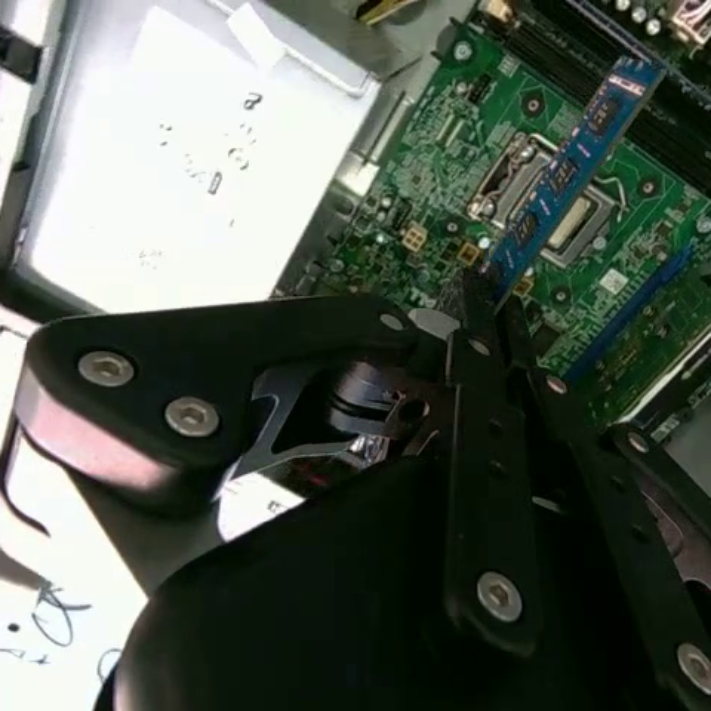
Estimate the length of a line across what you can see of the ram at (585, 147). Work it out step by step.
Physical span ≈ 6.4 cm
Endpoints: (498, 274), (645, 61)
Span in the image = √((645 − 498)² + (274 − 61)²) = 259 px
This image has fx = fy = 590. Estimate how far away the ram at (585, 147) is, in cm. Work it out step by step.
Depth = focal length × physical span ÷ span in the image = 590 × 6.4 ÷ 259 = 14.6 cm
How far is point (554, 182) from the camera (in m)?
0.157
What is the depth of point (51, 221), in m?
0.184
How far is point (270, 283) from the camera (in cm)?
19.3
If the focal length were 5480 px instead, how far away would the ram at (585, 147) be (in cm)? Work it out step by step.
Depth = focal length × physical span ÷ span in the image = 5480 × 6.4 ÷ 259 = 135.4 cm
